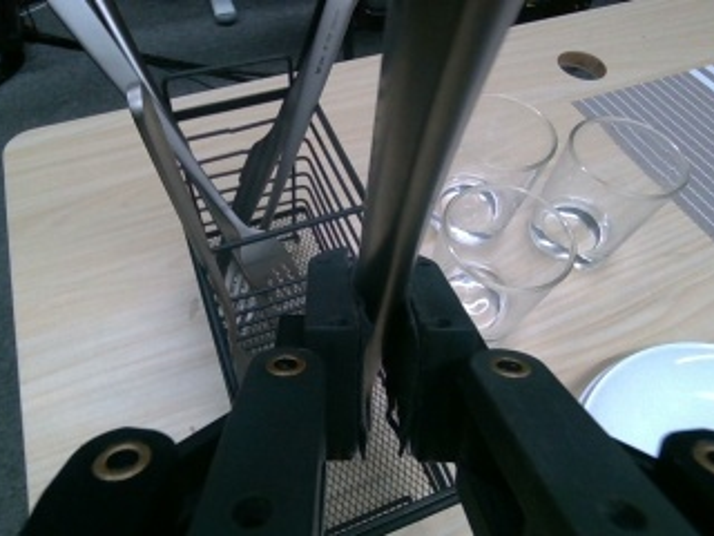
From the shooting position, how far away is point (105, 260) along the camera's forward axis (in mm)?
333

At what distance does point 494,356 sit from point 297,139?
0.641ft

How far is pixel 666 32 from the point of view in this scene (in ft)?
1.845

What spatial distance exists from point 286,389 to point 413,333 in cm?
2.6

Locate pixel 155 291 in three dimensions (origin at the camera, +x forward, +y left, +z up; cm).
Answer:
(32.4, 13.9, -1.6)

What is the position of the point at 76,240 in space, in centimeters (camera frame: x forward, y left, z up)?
(34.0, 20.5, 2.0)

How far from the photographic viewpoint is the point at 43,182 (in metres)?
0.366

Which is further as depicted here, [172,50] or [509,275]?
[172,50]

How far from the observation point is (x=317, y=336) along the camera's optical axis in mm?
81

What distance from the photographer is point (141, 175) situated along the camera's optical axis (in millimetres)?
378

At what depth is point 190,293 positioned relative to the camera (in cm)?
32.6

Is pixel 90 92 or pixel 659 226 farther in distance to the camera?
pixel 90 92

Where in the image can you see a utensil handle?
(427, 144)

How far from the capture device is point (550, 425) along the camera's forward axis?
0.062 metres

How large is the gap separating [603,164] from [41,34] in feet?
5.690

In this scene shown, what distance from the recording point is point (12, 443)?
82.6 cm

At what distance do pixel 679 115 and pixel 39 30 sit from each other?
5.757ft

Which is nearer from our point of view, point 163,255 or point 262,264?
point 262,264
